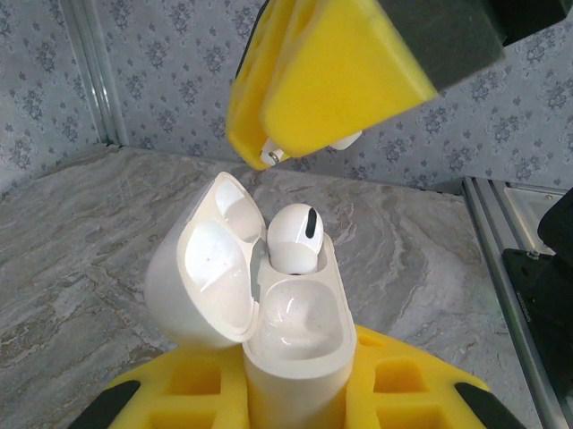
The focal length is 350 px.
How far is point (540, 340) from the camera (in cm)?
35.4
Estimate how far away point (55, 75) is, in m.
0.605
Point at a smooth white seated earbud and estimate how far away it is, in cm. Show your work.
Position in the image: (294, 237)
Edge pixels: (267, 239), (322, 239)
Apparent size = 322 - 267 = 55 px
True size ~ 1.3 cm
Depth = focal length * true size / apparent size = 350 * 1.3 / 55 = 8.3 cm
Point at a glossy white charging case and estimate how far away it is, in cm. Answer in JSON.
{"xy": [299, 349], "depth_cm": 6.2}
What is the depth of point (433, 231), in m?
0.508
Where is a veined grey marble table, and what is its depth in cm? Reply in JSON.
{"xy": [106, 206], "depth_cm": 52.5}
